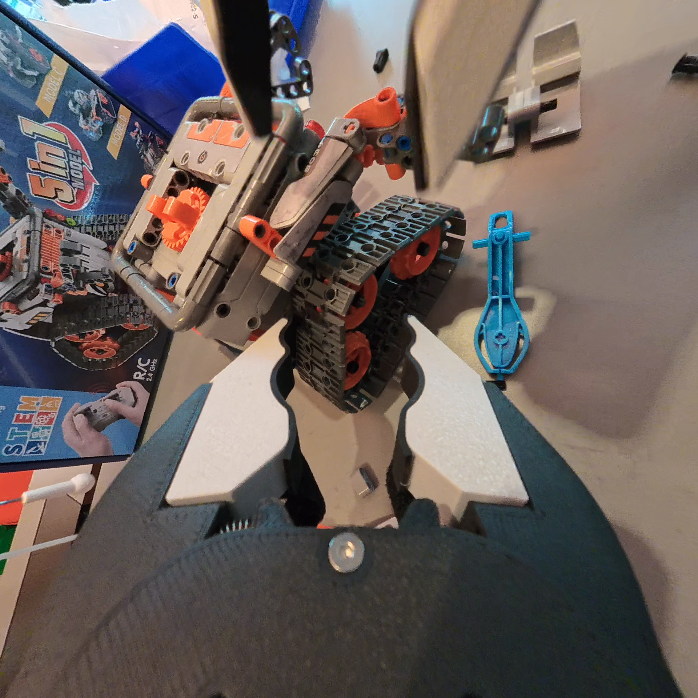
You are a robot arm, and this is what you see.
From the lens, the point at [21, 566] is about 36.4 cm away.
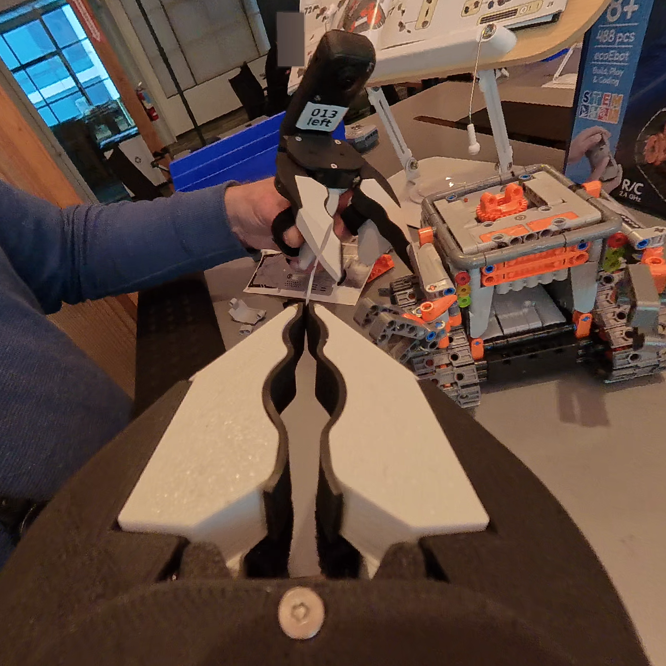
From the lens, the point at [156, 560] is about 5.6 cm away.
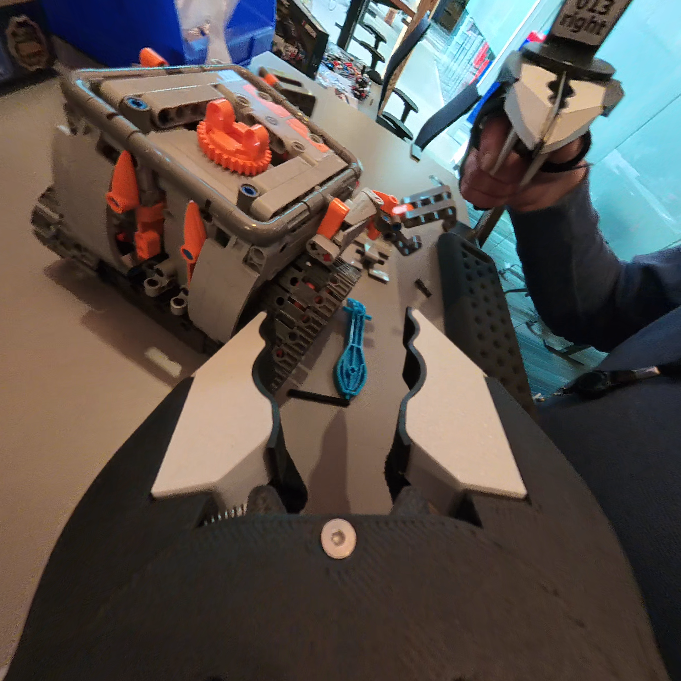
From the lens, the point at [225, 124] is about 11.6 cm away.
